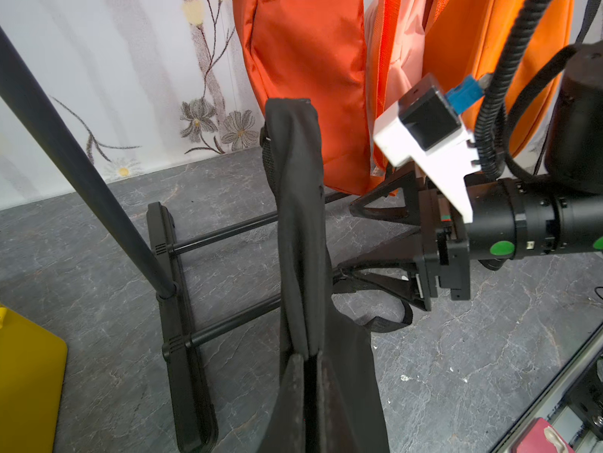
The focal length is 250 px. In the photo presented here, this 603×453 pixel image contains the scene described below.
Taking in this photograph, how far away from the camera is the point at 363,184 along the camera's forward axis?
335 mm

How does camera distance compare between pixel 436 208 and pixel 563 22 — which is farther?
pixel 563 22

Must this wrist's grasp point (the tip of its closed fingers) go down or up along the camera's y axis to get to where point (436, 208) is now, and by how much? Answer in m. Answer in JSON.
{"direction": "up", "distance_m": 0.062}

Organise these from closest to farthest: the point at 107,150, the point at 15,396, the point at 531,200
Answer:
the point at 531,200
the point at 15,396
the point at 107,150

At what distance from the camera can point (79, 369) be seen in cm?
34.1

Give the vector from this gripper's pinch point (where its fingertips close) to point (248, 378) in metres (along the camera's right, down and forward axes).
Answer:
(-0.073, 0.141, 0.247)

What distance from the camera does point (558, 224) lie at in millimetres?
158

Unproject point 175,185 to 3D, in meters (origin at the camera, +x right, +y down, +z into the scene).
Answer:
(-0.271, -0.083, 0.557)

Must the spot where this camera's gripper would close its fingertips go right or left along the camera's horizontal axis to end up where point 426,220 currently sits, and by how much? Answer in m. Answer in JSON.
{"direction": "right", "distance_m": 0.087}

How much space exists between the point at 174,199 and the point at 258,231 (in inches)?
7.64

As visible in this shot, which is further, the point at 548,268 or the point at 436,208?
the point at 548,268

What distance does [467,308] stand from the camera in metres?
0.419

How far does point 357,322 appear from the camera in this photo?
0.395m

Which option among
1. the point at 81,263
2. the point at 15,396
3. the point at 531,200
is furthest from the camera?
the point at 81,263

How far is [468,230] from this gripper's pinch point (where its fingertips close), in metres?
0.150

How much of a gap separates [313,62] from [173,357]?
353mm

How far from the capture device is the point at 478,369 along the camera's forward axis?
36.3cm

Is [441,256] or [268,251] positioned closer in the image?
[441,256]

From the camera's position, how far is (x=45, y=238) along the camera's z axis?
0.458 metres

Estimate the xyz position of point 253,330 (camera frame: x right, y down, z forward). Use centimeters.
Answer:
(-7.1, 14.4, 38.2)

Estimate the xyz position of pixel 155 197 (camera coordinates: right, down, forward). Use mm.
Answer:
(-299, -56, 533)

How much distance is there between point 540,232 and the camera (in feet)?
0.535

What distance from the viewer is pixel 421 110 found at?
14.0cm

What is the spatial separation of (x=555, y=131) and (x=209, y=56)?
61.1 centimetres

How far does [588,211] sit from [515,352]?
1.104 ft

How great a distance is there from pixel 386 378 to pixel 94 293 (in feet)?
1.488
